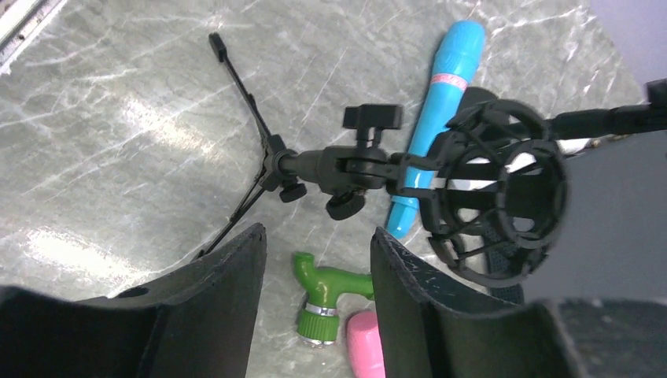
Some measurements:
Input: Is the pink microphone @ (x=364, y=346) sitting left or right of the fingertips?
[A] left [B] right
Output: B
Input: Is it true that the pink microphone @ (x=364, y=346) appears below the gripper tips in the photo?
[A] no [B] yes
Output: B
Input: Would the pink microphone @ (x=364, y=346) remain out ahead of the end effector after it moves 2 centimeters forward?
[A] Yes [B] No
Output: B
